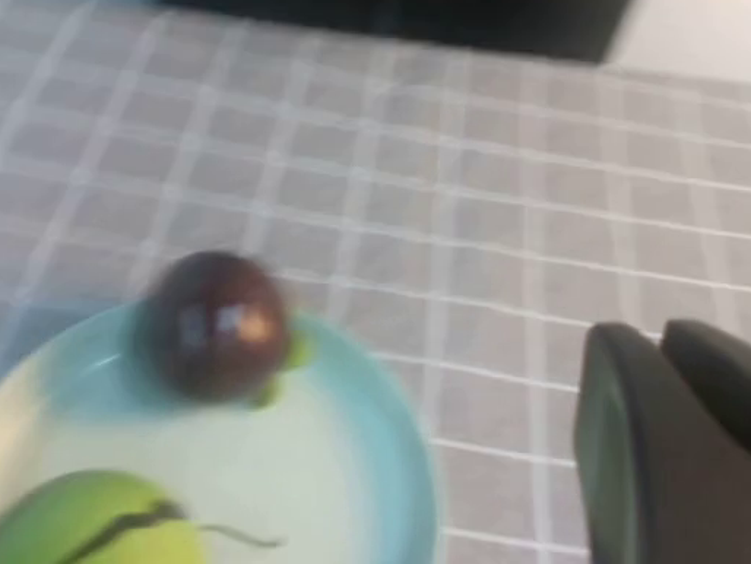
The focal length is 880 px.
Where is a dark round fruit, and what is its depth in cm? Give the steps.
Position in the image: (214, 319)
Opposite edges: (216, 252), (216, 399)
Apparent span = 399 − 252 = 147 px
Actual span ≈ 6.0 cm
Distance from the camera = focal length × actual span ÷ apparent span = 880 × 6.0 ÷ 147 = 35.9 cm
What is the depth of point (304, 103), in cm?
54.6
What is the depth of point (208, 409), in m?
0.378
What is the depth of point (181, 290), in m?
0.355
